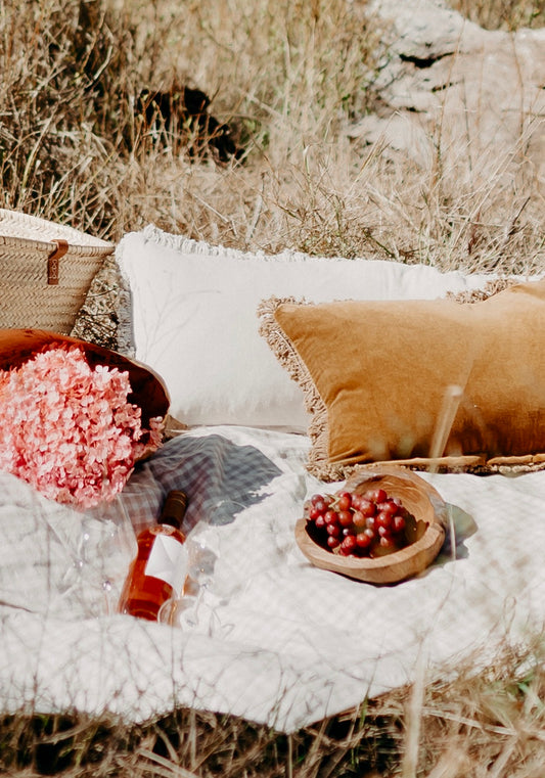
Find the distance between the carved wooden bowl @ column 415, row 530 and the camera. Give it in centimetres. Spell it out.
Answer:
two hundred seven centimetres
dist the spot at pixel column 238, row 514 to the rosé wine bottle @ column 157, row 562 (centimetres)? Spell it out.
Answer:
twenty-eight centimetres
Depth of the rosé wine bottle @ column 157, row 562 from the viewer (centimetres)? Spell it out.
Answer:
one hundred ninety-five centimetres
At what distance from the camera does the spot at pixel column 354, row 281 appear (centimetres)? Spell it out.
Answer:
two hundred sixty-five centimetres
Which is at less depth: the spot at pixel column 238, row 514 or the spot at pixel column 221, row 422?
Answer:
the spot at pixel column 238, row 514
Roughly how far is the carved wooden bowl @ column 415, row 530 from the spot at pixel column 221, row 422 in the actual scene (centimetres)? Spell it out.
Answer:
sixty-four centimetres
